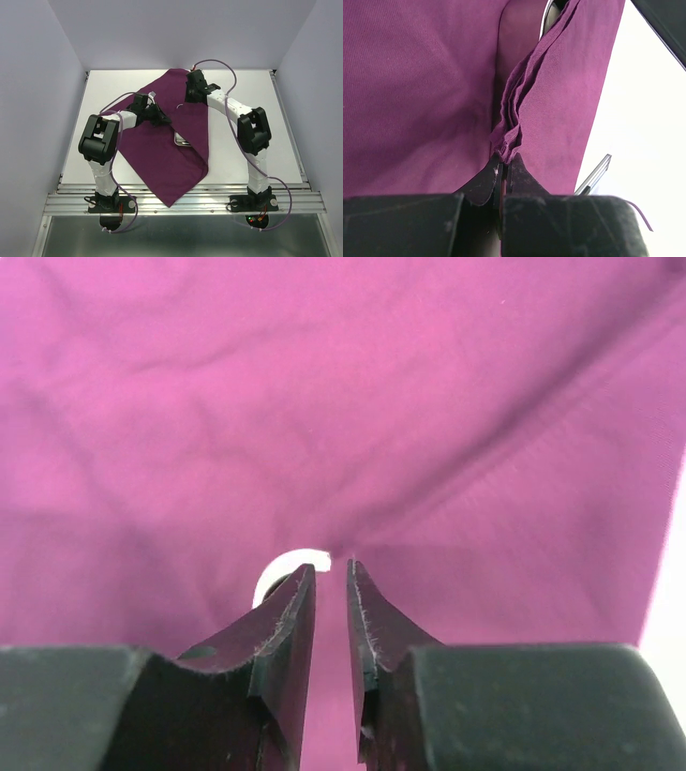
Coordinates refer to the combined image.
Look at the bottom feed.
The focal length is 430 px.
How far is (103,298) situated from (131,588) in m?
0.17

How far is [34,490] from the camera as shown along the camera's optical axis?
0.890ft

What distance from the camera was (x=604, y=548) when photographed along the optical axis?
0.651 ft

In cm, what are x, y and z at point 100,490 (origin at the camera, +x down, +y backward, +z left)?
(-1.6, -26.0, 15.1)

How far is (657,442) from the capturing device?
18.8cm

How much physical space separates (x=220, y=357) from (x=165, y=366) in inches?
1.36

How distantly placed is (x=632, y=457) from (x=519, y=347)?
0.236ft

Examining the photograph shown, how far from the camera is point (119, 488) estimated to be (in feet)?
0.84

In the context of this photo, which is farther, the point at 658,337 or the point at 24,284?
the point at 24,284

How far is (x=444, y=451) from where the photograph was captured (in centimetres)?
21.0

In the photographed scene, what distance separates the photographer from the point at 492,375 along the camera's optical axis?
0.20 metres

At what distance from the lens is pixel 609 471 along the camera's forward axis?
193 mm

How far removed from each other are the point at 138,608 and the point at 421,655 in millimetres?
273

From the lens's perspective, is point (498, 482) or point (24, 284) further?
point (24, 284)

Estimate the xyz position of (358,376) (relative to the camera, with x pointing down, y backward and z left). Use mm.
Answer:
(-71, -214, -7)

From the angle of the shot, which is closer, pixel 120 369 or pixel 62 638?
pixel 120 369

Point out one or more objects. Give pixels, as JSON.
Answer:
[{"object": "small white ring", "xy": [285, 565]}]

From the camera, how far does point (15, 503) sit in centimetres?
27.6
